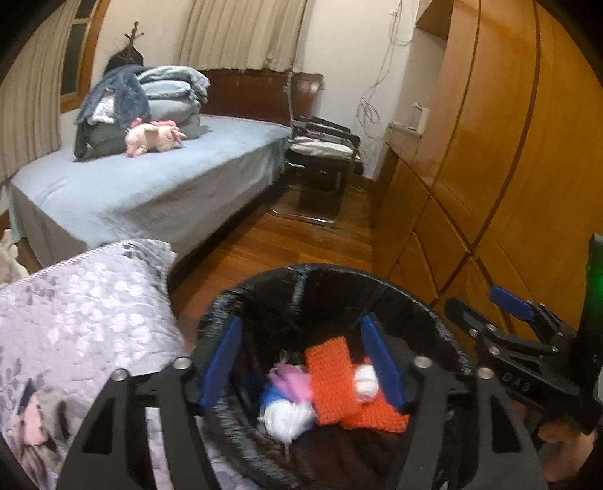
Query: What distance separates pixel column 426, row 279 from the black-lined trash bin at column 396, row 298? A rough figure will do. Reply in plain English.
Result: Between pixel column 426, row 279 and the black-lined trash bin at column 396, row 298, the distance is 13 inches.
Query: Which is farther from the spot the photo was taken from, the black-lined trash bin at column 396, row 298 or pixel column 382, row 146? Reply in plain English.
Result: Of the black-lined trash bin at column 396, row 298 and pixel column 382, row 146, the one farther from the camera is pixel column 382, row 146.
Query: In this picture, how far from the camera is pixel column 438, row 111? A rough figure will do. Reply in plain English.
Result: The distance from the camera to pixel column 438, row 111 is 27 inches.
